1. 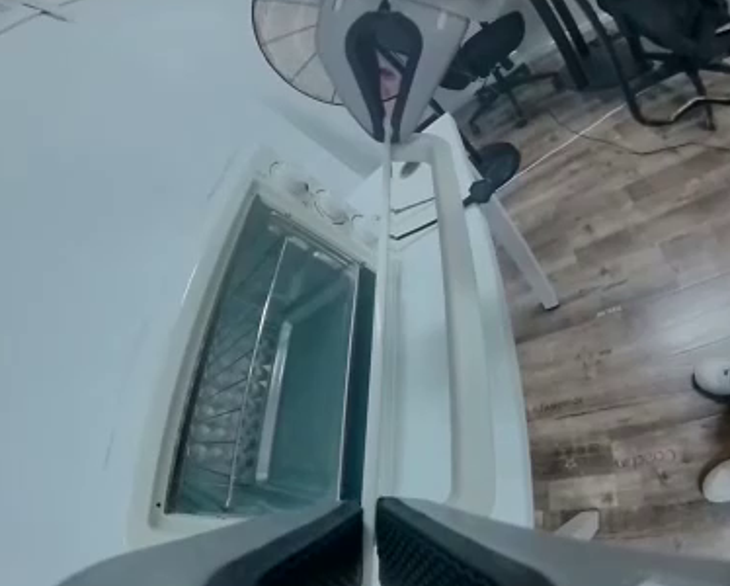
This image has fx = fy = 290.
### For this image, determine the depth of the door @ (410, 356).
Roughly 14.6 inches.

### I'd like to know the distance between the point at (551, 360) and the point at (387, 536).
Roughly 42.6 inches.

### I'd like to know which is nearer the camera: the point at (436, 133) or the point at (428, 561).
The point at (428, 561).

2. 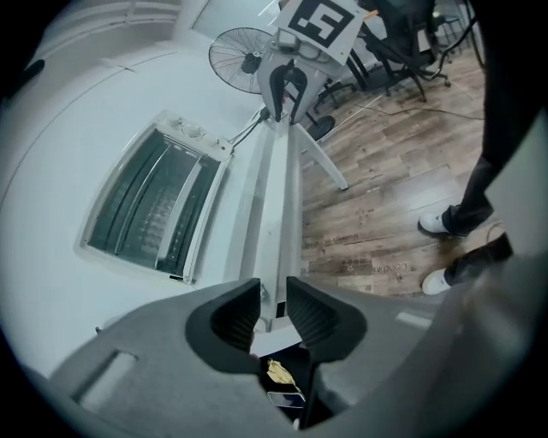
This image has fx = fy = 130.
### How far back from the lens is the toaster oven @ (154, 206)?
Roughly 15.0 inches.

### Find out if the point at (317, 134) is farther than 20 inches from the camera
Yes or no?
Yes.

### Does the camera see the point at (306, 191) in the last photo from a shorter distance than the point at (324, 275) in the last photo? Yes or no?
No.

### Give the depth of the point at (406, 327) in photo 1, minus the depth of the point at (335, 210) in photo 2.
-20.2 inches.

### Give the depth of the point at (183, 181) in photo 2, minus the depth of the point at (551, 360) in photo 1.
-19.5 inches.

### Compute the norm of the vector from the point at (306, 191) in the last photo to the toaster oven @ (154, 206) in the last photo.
Roughly 45.0 inches.

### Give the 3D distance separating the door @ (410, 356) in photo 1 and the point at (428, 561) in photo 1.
Roughly 12.3 inches.

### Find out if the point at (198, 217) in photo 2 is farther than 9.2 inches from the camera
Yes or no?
Yes.

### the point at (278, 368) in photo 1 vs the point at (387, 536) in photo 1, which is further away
The point at (278, 368) in photo 1.

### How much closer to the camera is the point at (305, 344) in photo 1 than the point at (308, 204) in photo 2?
27.2 inches.

